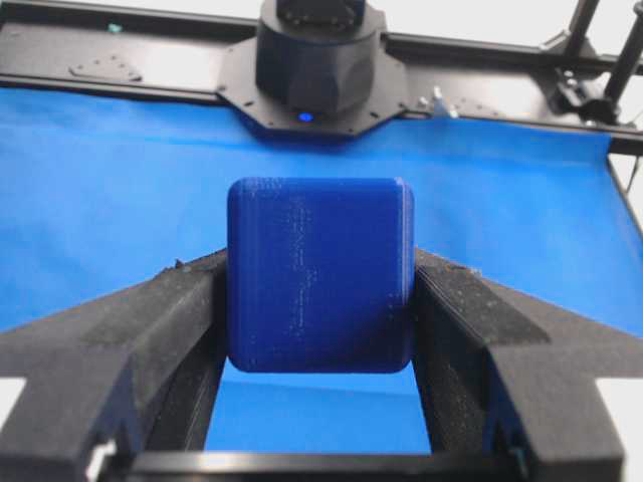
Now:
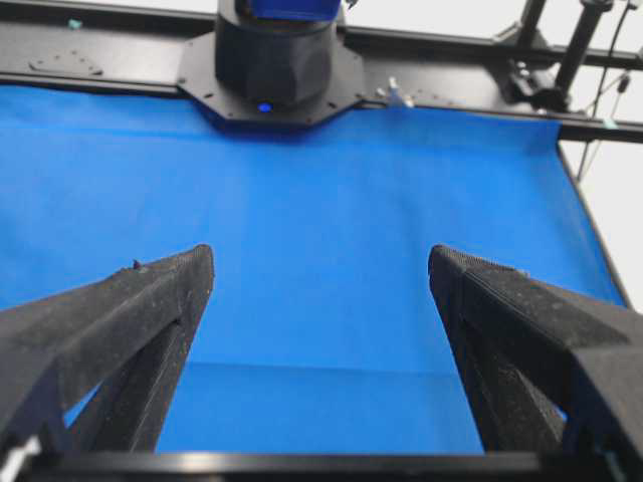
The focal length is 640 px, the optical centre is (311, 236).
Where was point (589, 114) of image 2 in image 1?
[638, 127]
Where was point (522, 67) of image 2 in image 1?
[570, 77]
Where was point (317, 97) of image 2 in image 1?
[359, 107]
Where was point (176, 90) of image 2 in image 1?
[216, 98]
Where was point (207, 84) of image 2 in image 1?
[247, 92]
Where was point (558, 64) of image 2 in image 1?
[607, 74]
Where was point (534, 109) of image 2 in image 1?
[583, 121]
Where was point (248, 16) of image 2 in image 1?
[290, 22]
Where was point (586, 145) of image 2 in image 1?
[636, 159]
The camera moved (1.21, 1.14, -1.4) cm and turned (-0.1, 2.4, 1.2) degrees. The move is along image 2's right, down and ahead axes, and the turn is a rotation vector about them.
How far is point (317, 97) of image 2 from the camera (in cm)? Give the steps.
In image 1: (359, 107)
Lens distortion: small
With the camera's turn undone = (359, 107) rotated by (0.1, -2.4, -1.2) degrees = (329, 105)
Disparity in x = 329 − 317 = 12 px
Pixels from centre = 329 − 311 = 18 px
Depth = (focal length × move right − pixels from centre × move ahead) ÷ disparity = (640 × 1.21 − 18 × (-1.4)) ÷ 12 = (774.4 − (-25.2)) ÷ 12 = 799.6 ÷ 12 = 66.6 cm
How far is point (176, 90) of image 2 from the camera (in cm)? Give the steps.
In image 1: (216, 98)
Lens distortion: small
With the camera's turn undone = (216, 98) rotated by (0.1, -2.4, -1.2) degrees = (185, 98)
Disparity in x = 185 − 176 = 9 px, too small to triangulate
Depth by eye ≈ 66.6 cm
